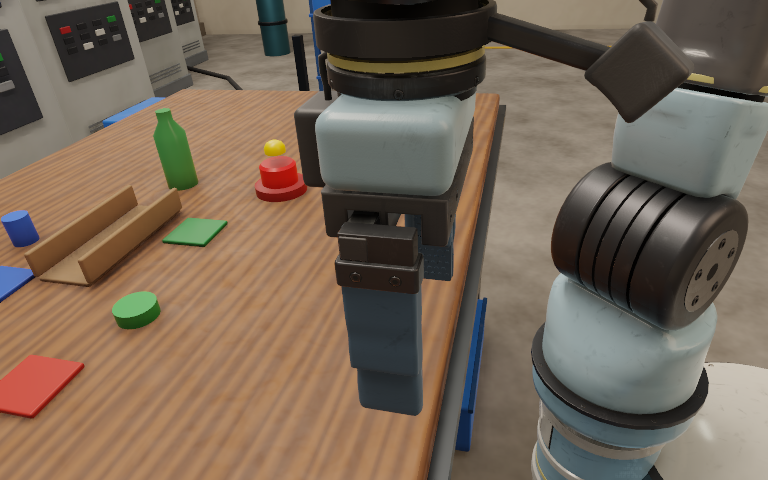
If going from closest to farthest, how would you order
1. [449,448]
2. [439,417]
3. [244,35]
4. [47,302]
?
[449,448] → [439,417] → [47,302] → [244,35]

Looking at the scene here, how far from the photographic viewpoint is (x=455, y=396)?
0.596m

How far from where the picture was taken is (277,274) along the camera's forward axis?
0.767m

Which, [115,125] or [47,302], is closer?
[47,302]

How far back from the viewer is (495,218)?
259.0 cm

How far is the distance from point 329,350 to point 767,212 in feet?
8.830

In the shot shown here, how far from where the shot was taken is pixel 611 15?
6515 millimetres

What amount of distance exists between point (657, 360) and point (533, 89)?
4355 mm

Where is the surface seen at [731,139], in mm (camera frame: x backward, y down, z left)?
(-416, -81, -280)

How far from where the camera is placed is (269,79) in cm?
529.9

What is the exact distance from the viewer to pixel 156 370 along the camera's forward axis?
60.9cm

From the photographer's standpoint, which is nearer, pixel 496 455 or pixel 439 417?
pixel 439 417

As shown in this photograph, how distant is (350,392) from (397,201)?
16.49 inches

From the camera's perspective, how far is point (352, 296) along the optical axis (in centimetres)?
19.8

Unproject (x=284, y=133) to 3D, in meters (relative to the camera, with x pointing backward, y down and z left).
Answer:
(-1.301, -0.268, 0.250)

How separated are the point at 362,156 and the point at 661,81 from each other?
9.9 centimetres

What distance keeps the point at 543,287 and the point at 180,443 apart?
1784mm

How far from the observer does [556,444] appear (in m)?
0.630

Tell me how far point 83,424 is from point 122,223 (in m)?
0.455

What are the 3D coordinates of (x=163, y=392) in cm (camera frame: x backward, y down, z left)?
(-57.9, 17.1, 24.7)

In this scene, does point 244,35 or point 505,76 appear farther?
point 244,35

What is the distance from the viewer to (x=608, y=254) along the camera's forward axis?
0.477m

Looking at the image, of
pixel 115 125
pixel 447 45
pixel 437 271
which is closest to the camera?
pixel 447 45
